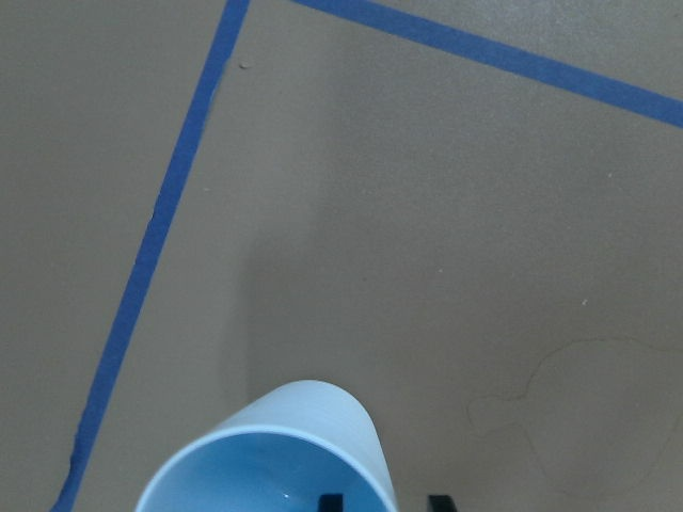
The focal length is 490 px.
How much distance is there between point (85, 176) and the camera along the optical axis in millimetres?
224

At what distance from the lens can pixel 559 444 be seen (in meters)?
0.209

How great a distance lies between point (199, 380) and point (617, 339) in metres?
0.181

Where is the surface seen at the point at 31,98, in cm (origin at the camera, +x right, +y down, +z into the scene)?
(-14.1, -7.2, 22.5)

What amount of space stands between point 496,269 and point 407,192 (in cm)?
5.0

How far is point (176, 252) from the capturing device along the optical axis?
22.1 cm

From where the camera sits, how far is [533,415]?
0.210m

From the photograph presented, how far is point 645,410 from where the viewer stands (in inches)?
8.11

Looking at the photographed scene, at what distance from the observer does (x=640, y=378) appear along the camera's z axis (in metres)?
0.206

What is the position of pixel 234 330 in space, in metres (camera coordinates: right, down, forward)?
(-0.047, 0.033, 0.220)

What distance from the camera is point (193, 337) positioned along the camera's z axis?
222 millimetres

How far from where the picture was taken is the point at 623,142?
8.04 inches

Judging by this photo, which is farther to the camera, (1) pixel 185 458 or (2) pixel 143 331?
(2) pixel 143 331

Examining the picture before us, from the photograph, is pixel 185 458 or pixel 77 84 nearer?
pixel 185 458

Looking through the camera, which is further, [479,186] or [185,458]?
[479,186]

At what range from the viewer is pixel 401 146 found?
21.2cm

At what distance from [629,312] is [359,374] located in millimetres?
116

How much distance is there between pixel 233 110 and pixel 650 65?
0.577ft

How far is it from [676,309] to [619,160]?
66 mm

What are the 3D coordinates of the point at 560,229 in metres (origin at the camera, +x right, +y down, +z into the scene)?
(0.092, -0.011, 0.207)

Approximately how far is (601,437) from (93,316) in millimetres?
228
